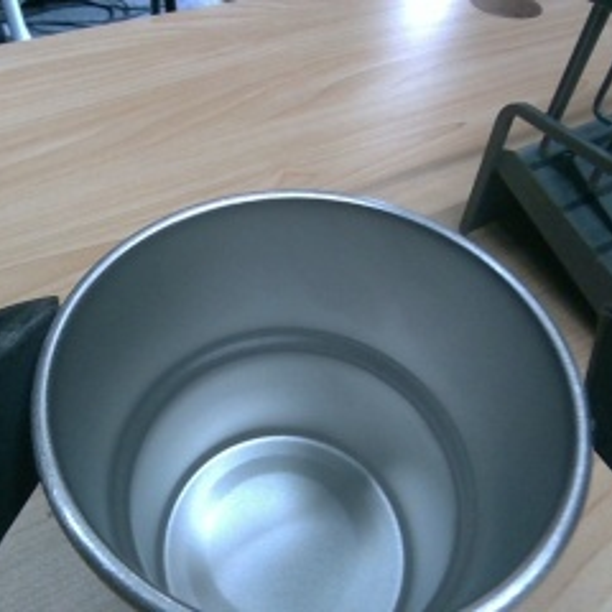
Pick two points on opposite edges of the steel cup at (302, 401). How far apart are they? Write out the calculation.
Real size: about 7.1 cm
Edges: (34, 401), (585, 401)
Size in the image = 585 - 34 = 551 px
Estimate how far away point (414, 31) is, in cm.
35.4
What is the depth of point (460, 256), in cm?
9.7
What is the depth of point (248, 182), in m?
0.245
